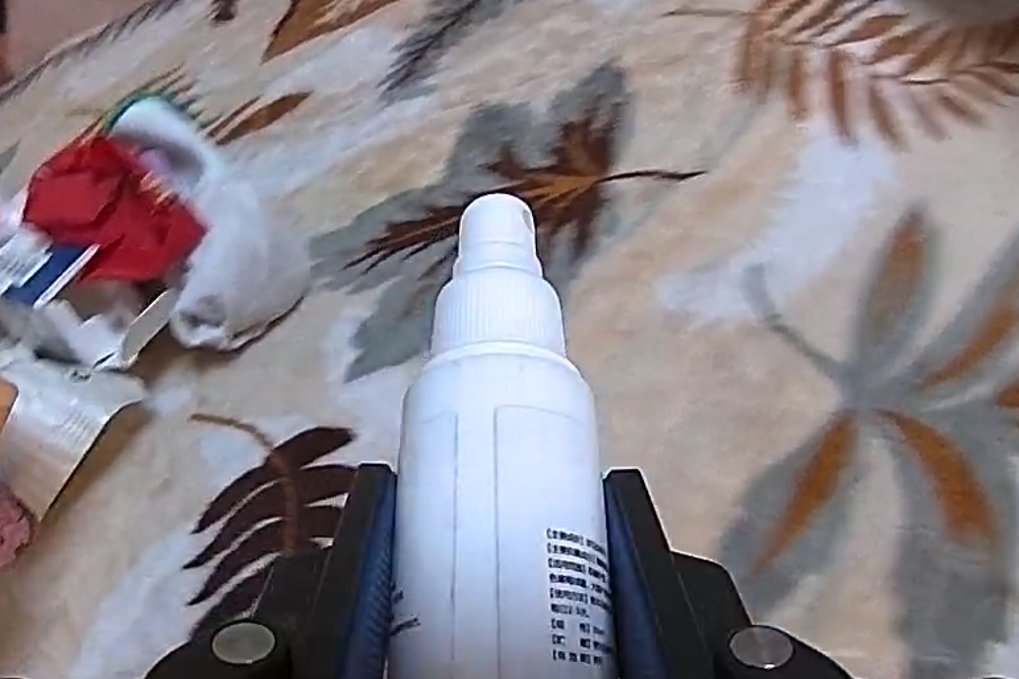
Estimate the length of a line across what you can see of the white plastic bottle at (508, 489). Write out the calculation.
Physical size ≈ 2.6 cm
Edge pixels: (398, 485), (603, 494)
Size in the image = sqrt((603 - 398)^2 + (494 - 485)^2) = 205 px
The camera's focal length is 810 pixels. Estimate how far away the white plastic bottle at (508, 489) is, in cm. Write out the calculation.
Distance = focal length * physical size / size in the image = 810 * 2.6 / 205 = 10.3 cm
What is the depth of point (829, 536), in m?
0.187
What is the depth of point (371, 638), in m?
0.084
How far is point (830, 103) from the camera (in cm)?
30.3
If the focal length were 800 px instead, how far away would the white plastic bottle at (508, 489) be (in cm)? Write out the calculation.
Distance = focal length * physical size / size in the image = 800 * 2.6 / 205 = 10.1 cm
